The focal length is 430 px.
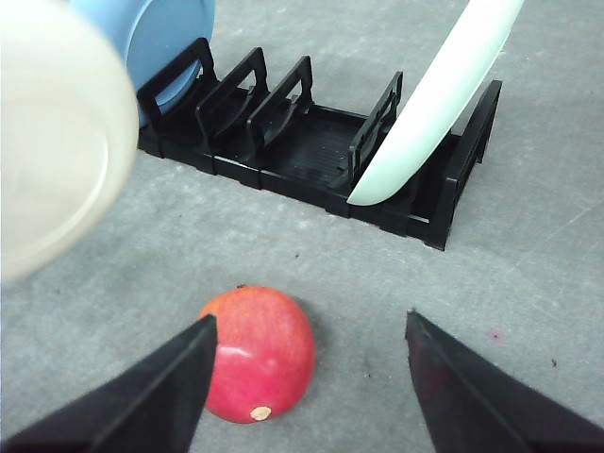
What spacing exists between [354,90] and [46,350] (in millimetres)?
387

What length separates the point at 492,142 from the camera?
40.5 centimetres

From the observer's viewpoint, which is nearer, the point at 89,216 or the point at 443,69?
the point at 443,69

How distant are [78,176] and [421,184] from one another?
0.747 ft

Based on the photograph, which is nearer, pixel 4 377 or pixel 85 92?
pixel 85 92

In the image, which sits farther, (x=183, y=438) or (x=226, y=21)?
(x=226, y=21)

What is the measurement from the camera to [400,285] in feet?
1.065

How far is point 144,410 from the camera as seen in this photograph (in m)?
0.080

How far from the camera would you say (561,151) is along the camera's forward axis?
1.269 feet

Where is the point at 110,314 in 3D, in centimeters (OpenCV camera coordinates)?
(-15.9, 7.1, 34.1)

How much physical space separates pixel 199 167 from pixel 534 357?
1.087 ft

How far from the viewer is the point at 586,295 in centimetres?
30.1

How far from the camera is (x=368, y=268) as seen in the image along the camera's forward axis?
13.27 inches

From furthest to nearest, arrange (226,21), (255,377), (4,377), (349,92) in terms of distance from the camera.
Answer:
(226,21) → (349,92) → (4,377) → (255,377)

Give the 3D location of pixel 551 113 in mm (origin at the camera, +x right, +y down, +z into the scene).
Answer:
(235, -109, 418)

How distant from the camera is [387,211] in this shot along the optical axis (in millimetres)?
342

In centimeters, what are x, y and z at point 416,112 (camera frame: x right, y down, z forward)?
(5.7, -6.0, 22.8)

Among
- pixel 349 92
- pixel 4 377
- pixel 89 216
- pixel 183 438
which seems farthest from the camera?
pixel 349 92

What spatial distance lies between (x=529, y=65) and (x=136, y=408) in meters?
0.521

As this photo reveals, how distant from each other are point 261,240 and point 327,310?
0.089 m

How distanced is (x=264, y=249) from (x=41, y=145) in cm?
18.0

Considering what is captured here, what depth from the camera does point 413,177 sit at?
0.303 metres

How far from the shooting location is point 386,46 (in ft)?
1.735
